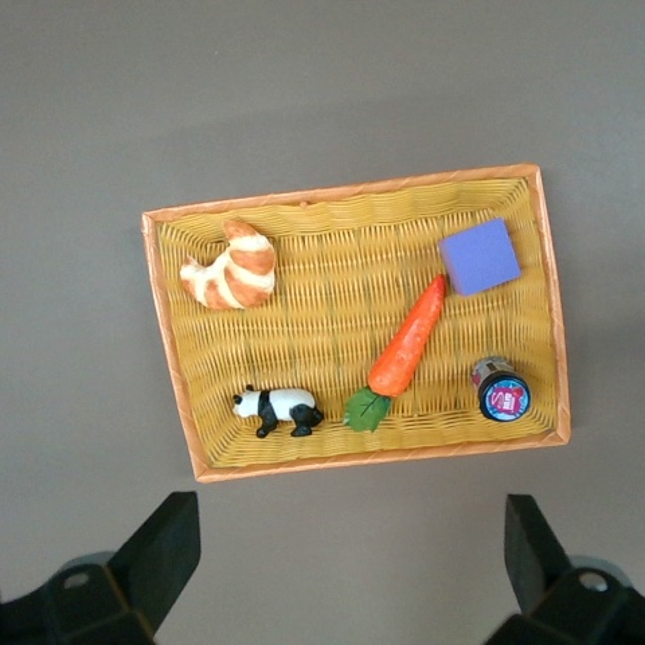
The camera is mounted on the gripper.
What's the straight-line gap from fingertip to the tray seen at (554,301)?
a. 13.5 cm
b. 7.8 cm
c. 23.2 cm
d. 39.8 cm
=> d
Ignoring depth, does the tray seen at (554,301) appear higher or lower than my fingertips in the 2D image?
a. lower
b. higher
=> b
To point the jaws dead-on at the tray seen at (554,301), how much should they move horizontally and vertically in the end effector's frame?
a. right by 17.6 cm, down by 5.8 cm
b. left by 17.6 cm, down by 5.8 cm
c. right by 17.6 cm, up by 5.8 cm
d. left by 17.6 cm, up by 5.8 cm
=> c
